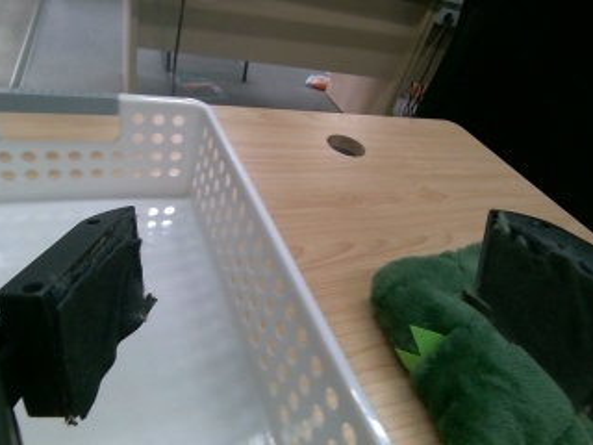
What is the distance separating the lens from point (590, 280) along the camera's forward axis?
0.242 feet

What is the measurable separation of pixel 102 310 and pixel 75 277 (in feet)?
0.035

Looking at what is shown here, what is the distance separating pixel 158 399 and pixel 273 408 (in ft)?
0.203

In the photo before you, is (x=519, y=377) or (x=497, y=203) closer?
(x=519, y=377)

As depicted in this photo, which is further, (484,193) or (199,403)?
(484,193)

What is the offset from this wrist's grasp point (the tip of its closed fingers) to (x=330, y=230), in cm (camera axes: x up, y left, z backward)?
(0.0, -2.8, -25.0)

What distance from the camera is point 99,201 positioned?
30.9 centimetres

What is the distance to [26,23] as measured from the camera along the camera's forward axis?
213.0 cm

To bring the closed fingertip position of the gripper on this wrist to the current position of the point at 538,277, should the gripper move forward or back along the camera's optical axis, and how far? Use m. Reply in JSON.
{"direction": "back", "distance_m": 0.030}

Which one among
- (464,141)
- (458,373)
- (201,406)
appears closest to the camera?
(201,406)

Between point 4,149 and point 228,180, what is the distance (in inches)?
6.20

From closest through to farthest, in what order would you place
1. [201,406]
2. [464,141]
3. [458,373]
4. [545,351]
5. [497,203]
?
[545,351], [201,406], [458,373], [497,203], [464,141]

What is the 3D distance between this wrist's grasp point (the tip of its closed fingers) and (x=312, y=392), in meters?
0.095

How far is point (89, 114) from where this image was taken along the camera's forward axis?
0.273 metres

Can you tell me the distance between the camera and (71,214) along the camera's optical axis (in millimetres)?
291

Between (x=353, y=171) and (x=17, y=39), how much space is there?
2.288m

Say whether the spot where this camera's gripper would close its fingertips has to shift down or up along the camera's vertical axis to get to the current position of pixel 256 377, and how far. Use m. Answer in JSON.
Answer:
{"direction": "down", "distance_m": 0.082}

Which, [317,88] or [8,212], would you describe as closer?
[8,212]

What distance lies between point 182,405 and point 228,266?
0.293 ft

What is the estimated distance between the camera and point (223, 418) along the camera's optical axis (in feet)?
0.698

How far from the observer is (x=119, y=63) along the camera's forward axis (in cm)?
205.3

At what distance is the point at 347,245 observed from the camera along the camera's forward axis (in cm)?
35.4

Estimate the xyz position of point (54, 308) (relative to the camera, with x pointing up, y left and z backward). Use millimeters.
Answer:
(-14, 39, -61)

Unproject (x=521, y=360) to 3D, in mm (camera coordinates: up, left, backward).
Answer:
(-77, -125, -232)

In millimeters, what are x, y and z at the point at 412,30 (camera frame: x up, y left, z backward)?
(812, -487, -1732)

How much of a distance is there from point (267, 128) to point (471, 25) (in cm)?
124.2

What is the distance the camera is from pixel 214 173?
28.5 cm
